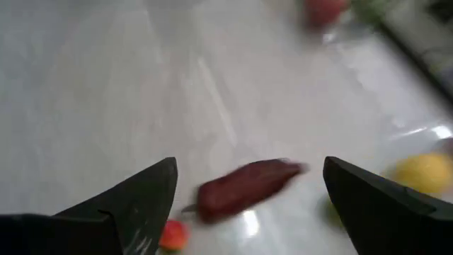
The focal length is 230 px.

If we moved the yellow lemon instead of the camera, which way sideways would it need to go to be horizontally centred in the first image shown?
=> left
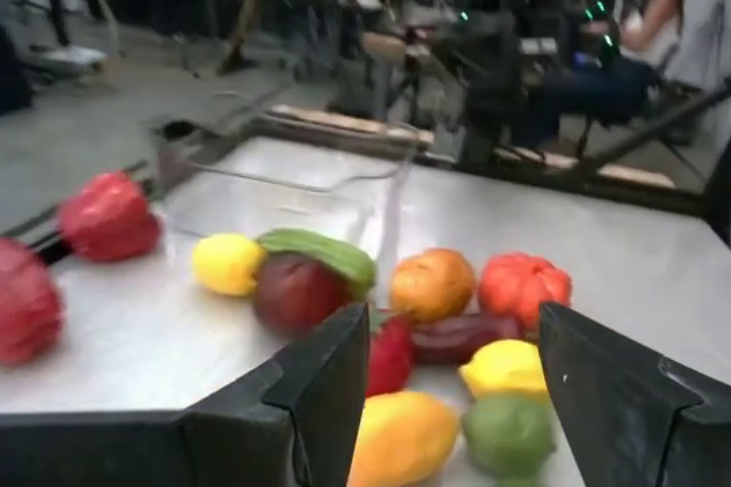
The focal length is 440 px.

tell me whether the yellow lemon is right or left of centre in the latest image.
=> left
